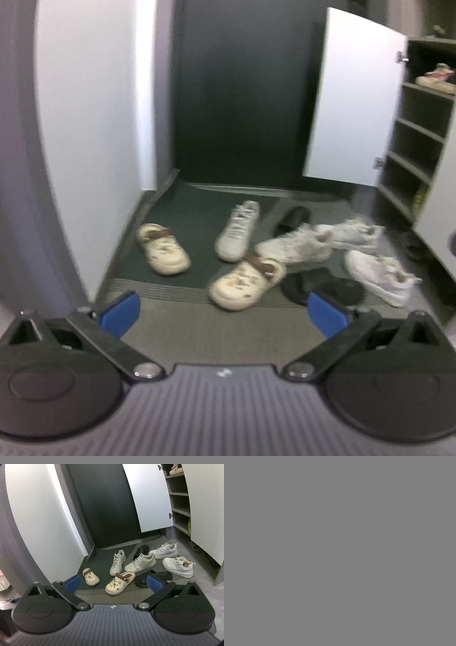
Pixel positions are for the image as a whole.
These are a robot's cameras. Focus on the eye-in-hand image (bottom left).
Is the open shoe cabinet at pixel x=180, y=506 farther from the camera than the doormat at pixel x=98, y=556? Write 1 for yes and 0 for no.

0

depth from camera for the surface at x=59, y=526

87.3cm

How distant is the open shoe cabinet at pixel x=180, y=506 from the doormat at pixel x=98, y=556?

113.1cm

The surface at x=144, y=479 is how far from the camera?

79.8cm

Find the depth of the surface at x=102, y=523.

125.2cm

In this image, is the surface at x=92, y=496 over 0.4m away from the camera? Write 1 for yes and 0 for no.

1

